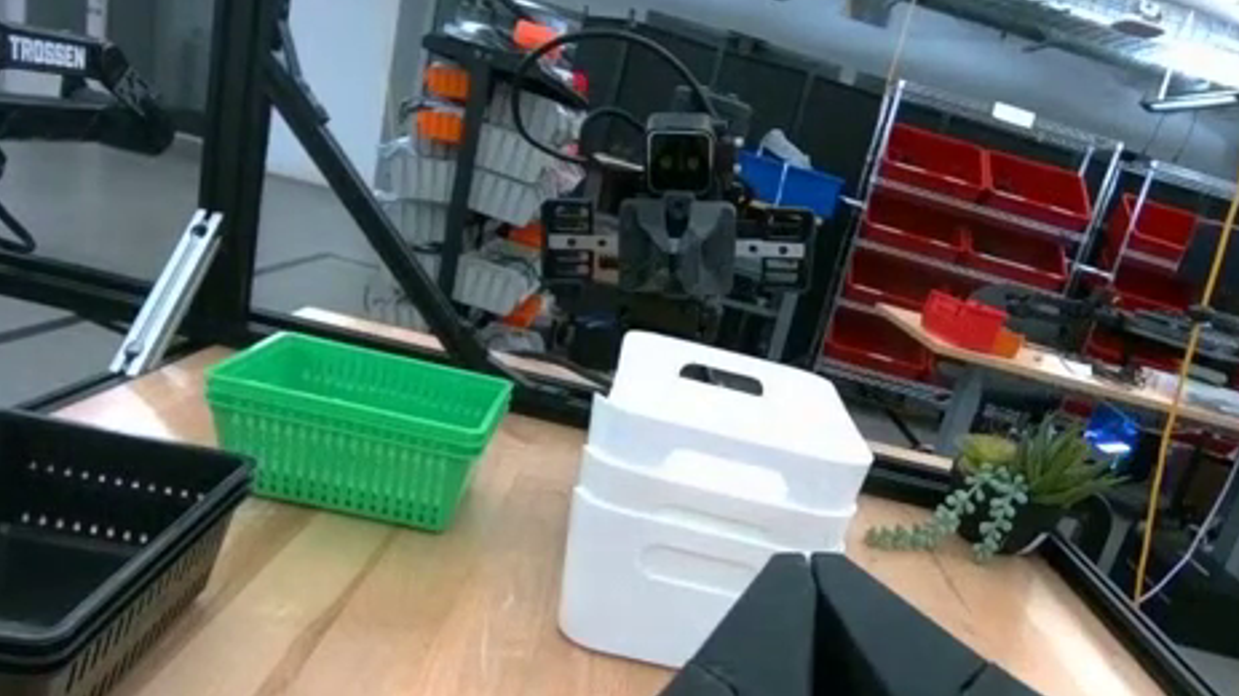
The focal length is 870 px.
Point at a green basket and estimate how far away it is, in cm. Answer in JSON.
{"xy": [362, 424], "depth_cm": 45.7}
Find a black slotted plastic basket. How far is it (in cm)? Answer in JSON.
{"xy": [41, 523], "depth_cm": 37.3}
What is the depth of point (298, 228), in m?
3.927
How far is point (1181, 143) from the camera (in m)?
4.525
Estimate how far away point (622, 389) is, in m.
0.428
